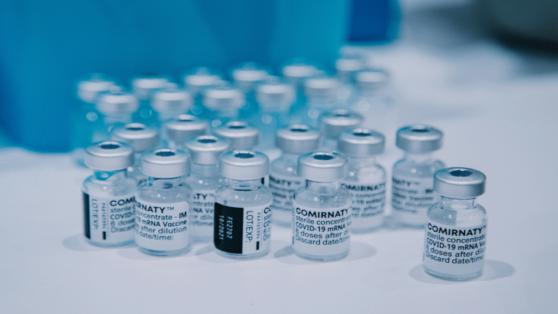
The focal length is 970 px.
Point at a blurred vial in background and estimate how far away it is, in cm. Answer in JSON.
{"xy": [138, 143], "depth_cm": 30.0}
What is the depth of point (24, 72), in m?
0.35
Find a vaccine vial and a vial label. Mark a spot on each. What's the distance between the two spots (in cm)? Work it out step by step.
Vaccine vial: pixel (456, 226), depth: about 25.7 cm
Vial label: pixel (454, 248), depth: about 25.8 cm
Difference in the image plane: about 0.6 cm
Depth difference = 25.8 - 25.7 = 0.1 cm
Distance = sqrt(difference in the image plane^2 + depth difference^2) = sqrt(0.6^2 + 0.1^2) = 0.6 cm
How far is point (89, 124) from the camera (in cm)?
35.7
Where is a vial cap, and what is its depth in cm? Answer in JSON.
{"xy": [459, 182], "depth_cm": 25.8}
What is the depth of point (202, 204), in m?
0.28
